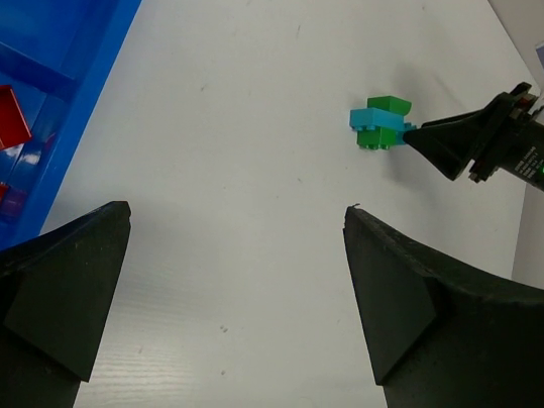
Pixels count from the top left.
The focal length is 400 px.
Input: How far sideways must you move the gripper to be aligned with the green lego at 376,139, in cm?
Output: Right 14.7 cm.
Input: How far sideways must you move the gripper to be aligned with the green brick at 393,104, in cm?
Output: Right 17.2 cm.
Input: How far sideways must you move the gripper to be aligned with the blue tray at 35,19, in cm?
Output: Left 13.1 cm.
Input: What advance is still needed to bring the fingertips level with the green lego at 376,139, in cm?
Output: 22.9 cm.
Input: How far in the gripper's pointing direction does the green brick at 393,104 lie beyond the fingertips, in cm?
Output: 27.4 cm.
Input: how far do the fingers have to go forward to get to the blue tray at 35,19
Give it in cm.
Output: 14.7 cm.
